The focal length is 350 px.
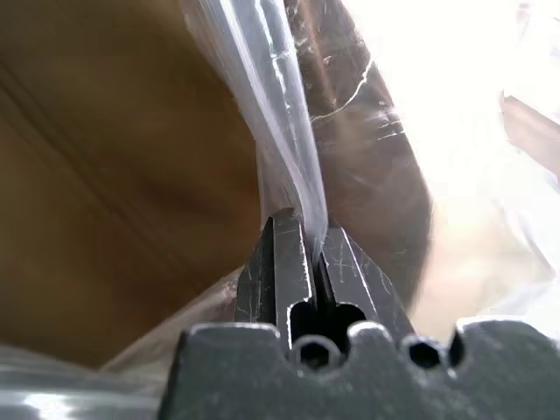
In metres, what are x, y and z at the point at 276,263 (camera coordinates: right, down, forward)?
(0.000, 0.011, 0.072)

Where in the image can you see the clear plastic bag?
(285,140)

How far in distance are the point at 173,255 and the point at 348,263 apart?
0.393 ft

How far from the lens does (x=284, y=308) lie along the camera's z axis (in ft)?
0.202

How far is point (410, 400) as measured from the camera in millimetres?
42

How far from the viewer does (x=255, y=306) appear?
0.212ft

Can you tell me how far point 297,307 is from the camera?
0.063 meters

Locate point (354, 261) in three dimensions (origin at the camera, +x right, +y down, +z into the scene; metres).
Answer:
(0.017, 0.011, 0.074)

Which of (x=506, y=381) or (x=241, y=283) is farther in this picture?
(x=241, y=283)

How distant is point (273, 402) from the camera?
0.043 metres

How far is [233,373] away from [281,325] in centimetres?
1.5

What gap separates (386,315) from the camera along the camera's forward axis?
0.062m

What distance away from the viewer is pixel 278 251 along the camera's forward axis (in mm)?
75

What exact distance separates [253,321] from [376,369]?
0.075 ft

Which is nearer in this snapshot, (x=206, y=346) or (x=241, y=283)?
(x=206, y=346)

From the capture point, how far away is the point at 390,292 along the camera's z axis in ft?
0.221

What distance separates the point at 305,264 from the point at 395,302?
19mm
